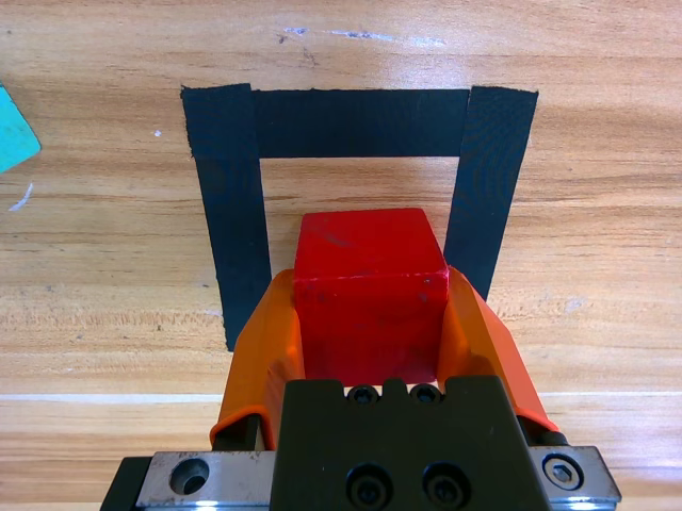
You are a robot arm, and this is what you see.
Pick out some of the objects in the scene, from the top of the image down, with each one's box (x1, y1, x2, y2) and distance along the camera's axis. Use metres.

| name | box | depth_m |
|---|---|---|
| black tape | [181, 84, 272, 349] | 0.124 |
| black tape | [444, 87, 538, 299] | 0.124 |
| black tape | [253, 89, 469, 159] | 0.125 |

